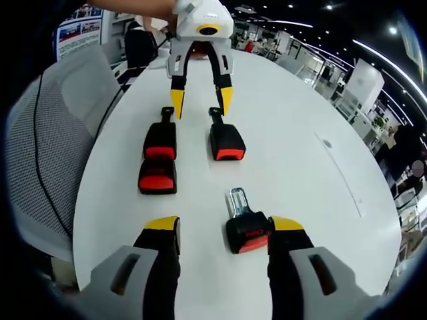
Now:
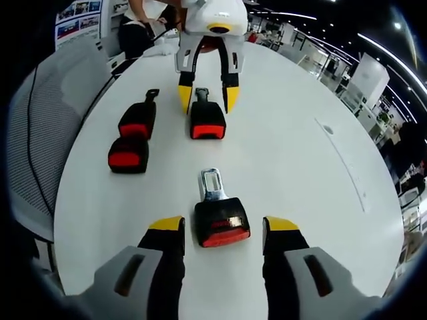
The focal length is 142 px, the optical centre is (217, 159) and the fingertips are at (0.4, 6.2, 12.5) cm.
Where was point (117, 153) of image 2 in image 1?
[148, 176]
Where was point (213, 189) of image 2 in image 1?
[240, 206]
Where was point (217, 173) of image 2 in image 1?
[242, 190]
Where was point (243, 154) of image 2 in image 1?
[260, 173]
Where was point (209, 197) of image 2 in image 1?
[238, 213]
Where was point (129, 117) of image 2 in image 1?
[152, 138]
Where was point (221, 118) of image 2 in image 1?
[240, 141]
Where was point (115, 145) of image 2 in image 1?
[145, 168]
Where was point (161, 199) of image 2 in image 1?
[195, 217]
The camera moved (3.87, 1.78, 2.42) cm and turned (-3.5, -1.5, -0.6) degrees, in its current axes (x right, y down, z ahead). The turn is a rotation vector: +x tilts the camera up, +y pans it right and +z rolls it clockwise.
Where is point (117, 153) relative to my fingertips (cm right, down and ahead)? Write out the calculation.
In image 1: (148, 176)
Lens distortion: too large to triangulate
Depth by eye ≈ 13.5 cm
Right of the camera ≈ -11.6 cm
Down from the camera ≈ -0.8 cm
From the fingertips = (right, down, depth) − fingertips = (-11.6, -0.8, 13.5) − (0.4, 6.2, 12.5) = (-12.0, -7.0, 1.0) cm
If I closed now, would that point be between the fingertips? no
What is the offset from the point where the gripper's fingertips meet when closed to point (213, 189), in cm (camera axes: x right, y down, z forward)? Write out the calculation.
In image 1: (240, 206)
Lens distortion: small
With the camera's turn undone = (240, 206) rotated by (3.5, 1.5, 0.6) degrees = (243, 197)
Disparity in x = 243 − 213 = 30 px
Pixels from centre = 243 − 217 = 26 px
Depth = (focal length × move right − pixels from centre × move ahead) / disparity = (142 × 3.87 − 26 × 2.42) / 30 = (549.54 − 62.92) / 30 = 486.62 / 30 = 16.2 cm
Right of the camera = (x − centre x) × depth / focal length = (213 − 217) × 16.2 / 142 = -0.5 cm
Down from the camera = (y − centre y) × depth / focal length = (189 − 159) × 16.2 / 142 = 3.4 cm
From the fingertips = (right, down, depth) − fingertips = (-0.5, 3.4, 16.2) − (0.4, 6.2, 12.5) = (-0.9, -2.8, 3.7) cm
If I closed now, would that point be between the fingertips? no
